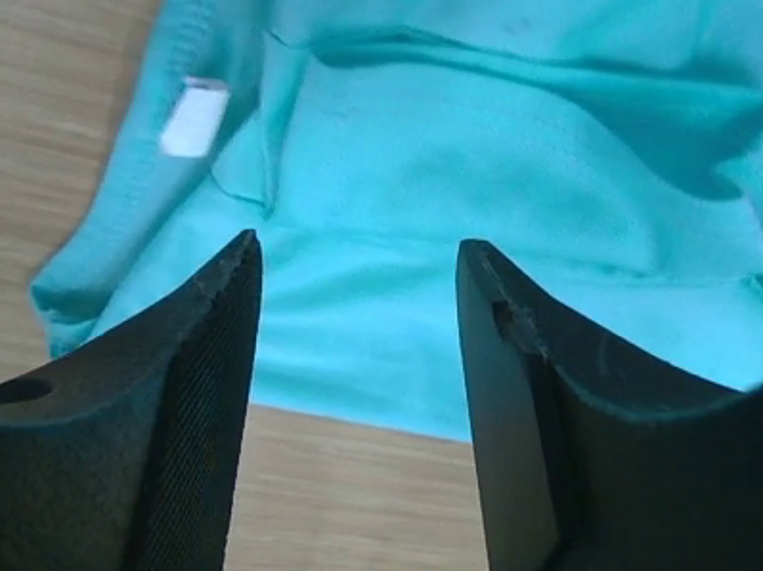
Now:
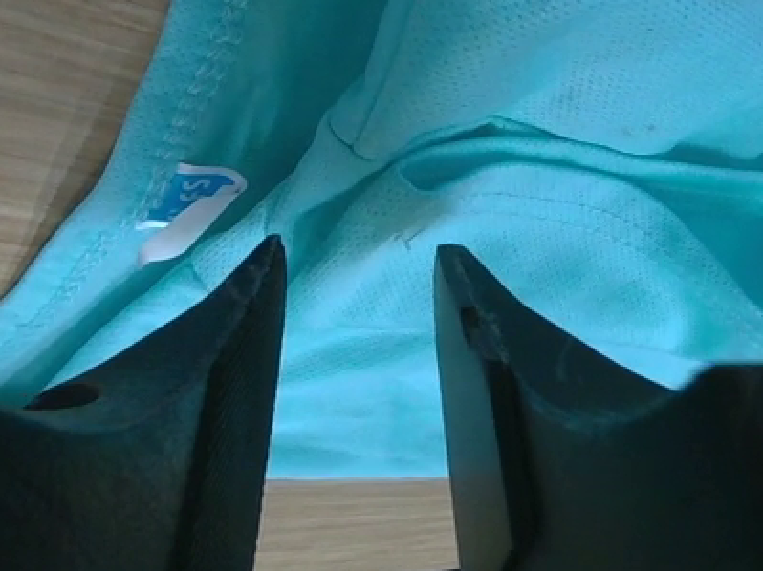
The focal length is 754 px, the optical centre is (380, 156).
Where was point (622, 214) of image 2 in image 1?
[553, 122]
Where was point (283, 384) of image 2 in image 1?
[313, 312]
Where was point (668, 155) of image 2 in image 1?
[578, 63]
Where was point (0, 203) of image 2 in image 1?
[82, 124]
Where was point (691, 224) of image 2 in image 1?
[625, 135]
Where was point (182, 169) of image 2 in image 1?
[189, 80]
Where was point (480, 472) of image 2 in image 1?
on the gripper
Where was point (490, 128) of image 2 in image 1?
[402, 37]
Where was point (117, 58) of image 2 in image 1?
[143, 7]
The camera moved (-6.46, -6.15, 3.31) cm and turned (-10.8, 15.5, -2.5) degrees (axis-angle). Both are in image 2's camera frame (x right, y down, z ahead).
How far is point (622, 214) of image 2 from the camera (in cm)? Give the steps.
Match in image 1: (553, 122)
Lens distortion: small
Without the rotation = (553, 122) rotated by (10.8, -15.5, 2.5) degrees = (352, -18)
Disparity in x = 352 − 622 = -270 px
Pixels from centre = 352 − 380 = -28 px
Depth = (focal length × move right − pixels from centre × move ahead) / disparity = (754 × (-6.46) − (-28) × 3.31) / (-270) = (-4870.84 − (-92.68)) / (-270) = -4778.16 / (-270) = 17.7 cm
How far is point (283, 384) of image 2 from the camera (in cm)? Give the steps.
Match in image 1: (313, 312)
Lens distortion: small
Without the rotation = (313, 312) rotated by (10.8, -15.5, 2.5) degrees = (96, 164)
Disparity in y = 164 − 384 = -220 px
Pixels from centre = 164 − 156 = 8 px
Depth = (focal length × move down − pixels from centre × move ahead) / disparity = (754 × (-6.15) − 8 × 3.31) / (-220) = (-4637.1 − 26.48) / (-220) = -4663.58 / (-220) = 21.2 cm
